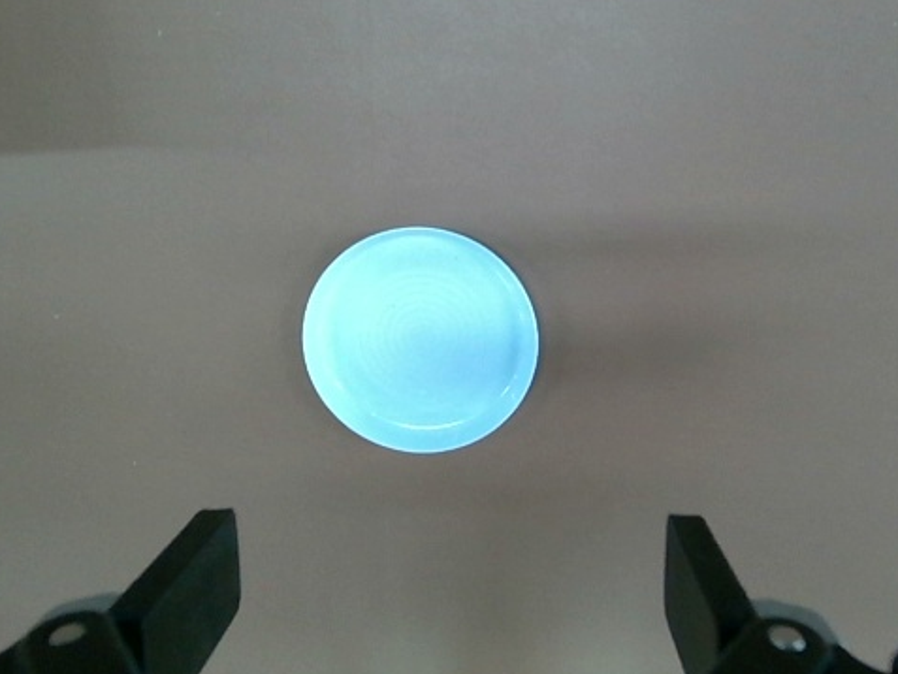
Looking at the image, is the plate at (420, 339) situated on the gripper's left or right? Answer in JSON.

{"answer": "left"}

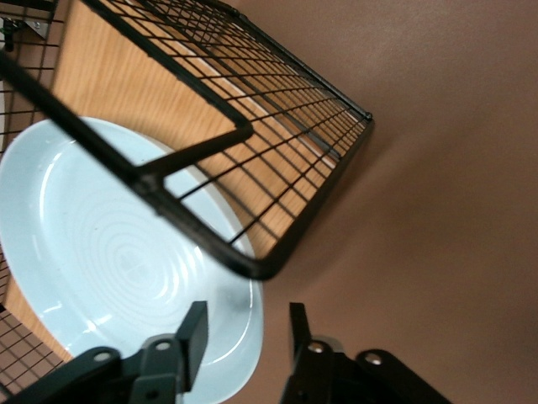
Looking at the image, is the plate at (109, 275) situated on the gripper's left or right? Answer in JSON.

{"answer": "left"}

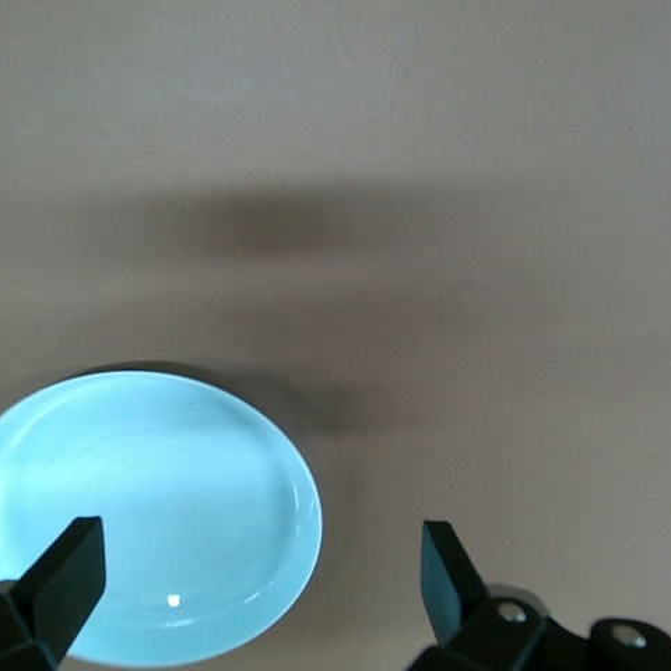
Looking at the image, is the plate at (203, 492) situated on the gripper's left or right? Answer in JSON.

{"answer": "left"}

